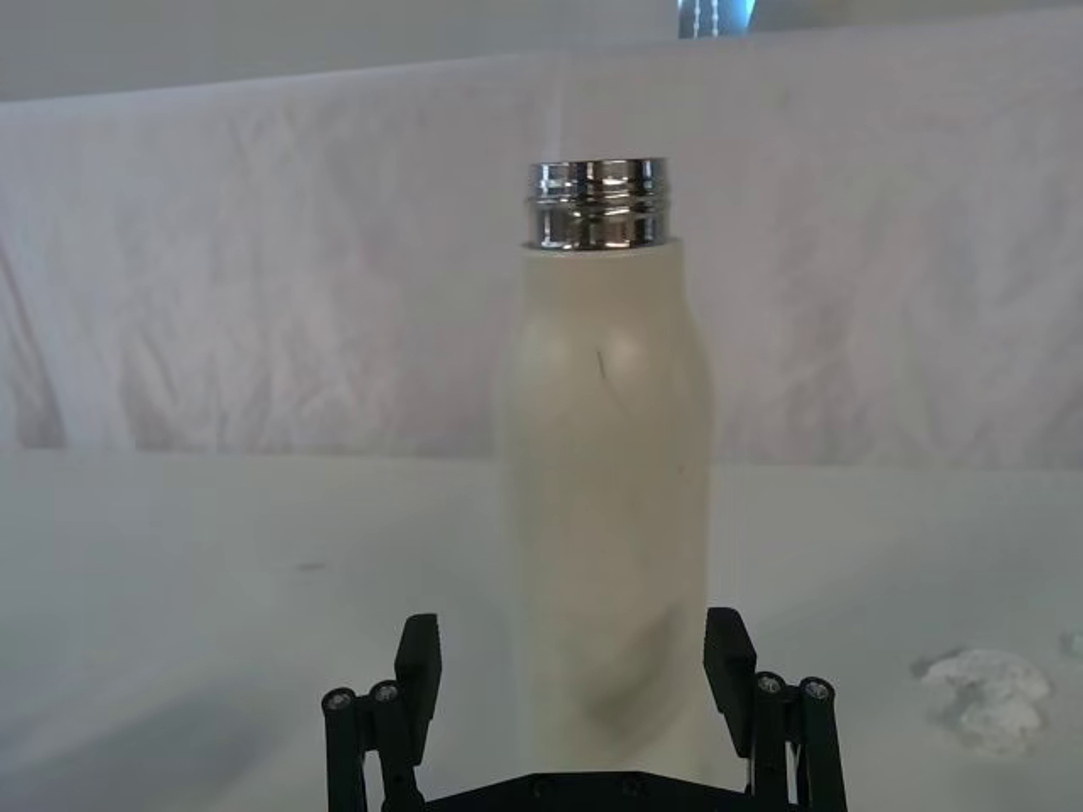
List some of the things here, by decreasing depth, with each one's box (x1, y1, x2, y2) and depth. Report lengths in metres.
1. white cloth sheet: [0, 10, 1083, 467], 0.499 m
2. white cloth sheet: [0, 452, 1083, 812], 0.365 m
3. cream metal bottle: [501, 159, 712, 778], 0.159 m

